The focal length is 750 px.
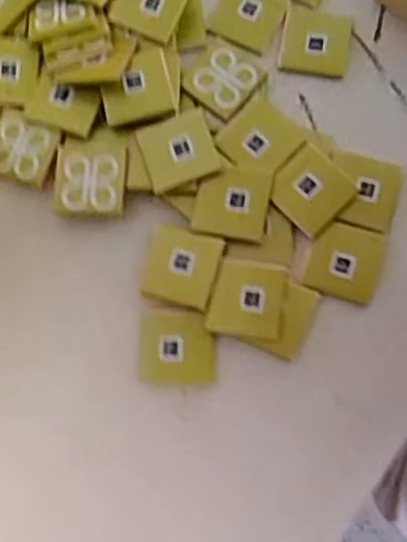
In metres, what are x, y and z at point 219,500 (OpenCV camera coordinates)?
(0.008, 0.105, 0.359)

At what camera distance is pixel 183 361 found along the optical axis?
0.369 metres

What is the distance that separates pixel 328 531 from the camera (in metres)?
0.350

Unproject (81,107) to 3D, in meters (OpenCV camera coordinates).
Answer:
(-0.064, -0.086, 0.388)

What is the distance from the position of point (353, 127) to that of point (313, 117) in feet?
0.071

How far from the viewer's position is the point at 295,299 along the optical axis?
37.1 centimetres

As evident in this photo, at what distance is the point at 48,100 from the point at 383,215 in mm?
183

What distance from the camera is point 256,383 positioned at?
0.367 meters

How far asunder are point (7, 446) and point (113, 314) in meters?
0.078

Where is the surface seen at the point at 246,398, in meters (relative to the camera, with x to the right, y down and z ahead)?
(0.021, 0.060, 0.366)

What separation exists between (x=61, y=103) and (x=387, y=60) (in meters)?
0.176

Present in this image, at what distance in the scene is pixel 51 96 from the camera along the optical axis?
0.388 metres

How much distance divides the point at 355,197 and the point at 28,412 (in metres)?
0.192

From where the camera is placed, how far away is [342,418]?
362 millimetres

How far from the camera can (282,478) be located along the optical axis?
358 millimetres

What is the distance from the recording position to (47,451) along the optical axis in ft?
1.205

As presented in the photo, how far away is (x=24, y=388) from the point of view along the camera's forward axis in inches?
14.63

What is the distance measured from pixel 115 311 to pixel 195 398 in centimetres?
5.8
